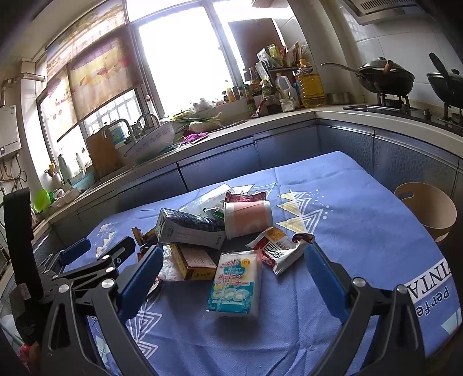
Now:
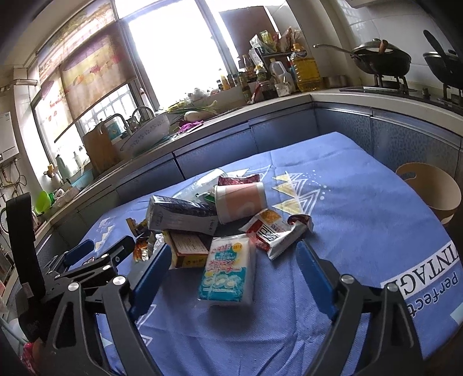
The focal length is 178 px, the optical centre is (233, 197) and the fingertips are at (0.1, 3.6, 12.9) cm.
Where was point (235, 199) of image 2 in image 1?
[243, 216]
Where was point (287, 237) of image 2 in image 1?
[292, 254]
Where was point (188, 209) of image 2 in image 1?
[198, 224]
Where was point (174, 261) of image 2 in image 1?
[183, 273]
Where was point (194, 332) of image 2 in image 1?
[202, 341]
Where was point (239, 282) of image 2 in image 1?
[247, 295]
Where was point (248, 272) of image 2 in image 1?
[255, 286]
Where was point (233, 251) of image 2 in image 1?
[241, 266]
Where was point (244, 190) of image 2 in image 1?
[251, 208]
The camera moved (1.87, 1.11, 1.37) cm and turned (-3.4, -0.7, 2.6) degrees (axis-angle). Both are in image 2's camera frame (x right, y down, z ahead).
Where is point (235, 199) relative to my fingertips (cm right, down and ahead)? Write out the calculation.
In image 1: (243, 216)
Lens distortion: small
Without the rotation = (243, 216) rotated by (3.4, 0.7, -2.6) degrees = (246, 205)
Parallax in x = 246 − 235 = 11 px
Pixels from centre = 246 − 233 = 13 px
Depth = (focal length × move right − pixels from centre × move ahead) ÷ parallax = (178 × 1.87 − 13 × 1.37) ÷ 11 = (332.86 − 17.81) ÷ 11 = 315.05 ÷ 11 = 28.6 cm
Right of the camera = (x − centre x) × depth ÷ focal length = (235 − 233) × 28.6 ÷ 178 = 0.3 cm
Down from the camera = (y − centre y) × depth ÷ focal length = (199 − 197) × 28.6 ÷ 178 = 0.3 cm
Offset = (right, down, depth) − fingertips = (0.3, 0.3, 28.6) − (0.1, 3.6, 12.9) = (0.2, -3.3, 15.7) cm
Would closing now pinch that exact spot? no
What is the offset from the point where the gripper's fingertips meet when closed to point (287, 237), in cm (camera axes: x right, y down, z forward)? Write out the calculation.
In image 1: (292, 254)
Lens distortion: small
Without the rotation = (292, 254) rotated by (3.4, 0.7, -2.6) degrees = (296, 240)
Parallax in x = 296 − 287 = 9 px, too small to triangulate
Estimated depth ≈ 23.5 cm
Right of the camera ≈ 7.6 cm
Down from the camera ≈ 5.6 cm
Offset = (right, down, depth) − fingertips = (7.6, 5.6, 23.5) − (0.1, 3.6, 12.9) = (7.5, 2.0, 10.6) cm
Would closing now pinch that exact spot? no
